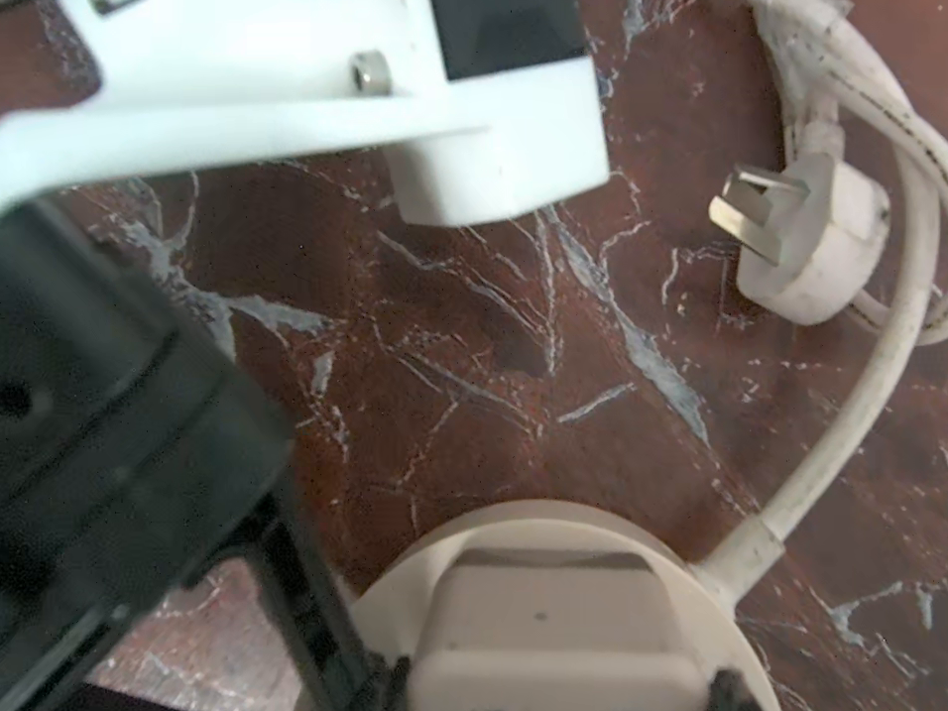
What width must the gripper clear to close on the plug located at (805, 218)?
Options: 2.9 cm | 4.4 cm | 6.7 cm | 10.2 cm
4.4 cm
